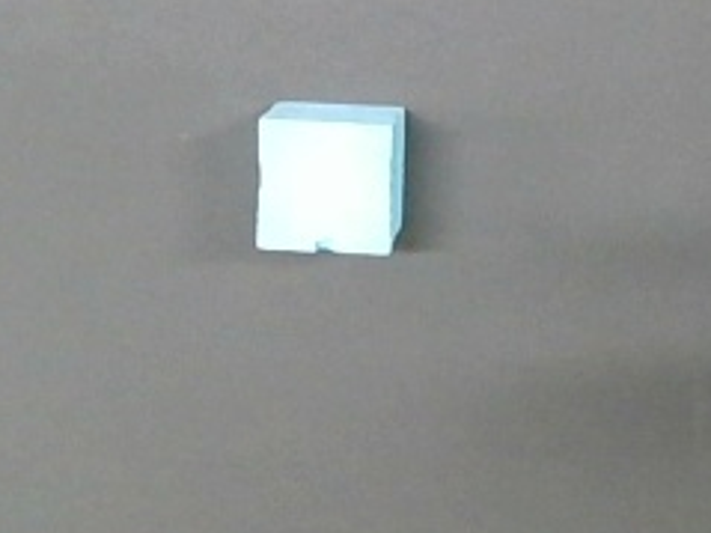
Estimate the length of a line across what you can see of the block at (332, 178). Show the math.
Actual size ≈ 6.4 cm
Edges: (261, 176), (404, 181)
Size in the image = √((404 - 261)² + (181 - 176)²) = 143 px
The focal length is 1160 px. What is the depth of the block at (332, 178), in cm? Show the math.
Depth = focal length × actual size / size in the image = 1160 × 6.4 / 143 = 51.9 cm
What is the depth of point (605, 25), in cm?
55.5
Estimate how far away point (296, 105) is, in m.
0.558
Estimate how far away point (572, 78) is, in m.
0.561
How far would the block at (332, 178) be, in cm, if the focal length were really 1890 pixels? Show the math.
Depth = focal length × actual size / size in the image = 1890 × 6.4 / 143 = 84.6 cm
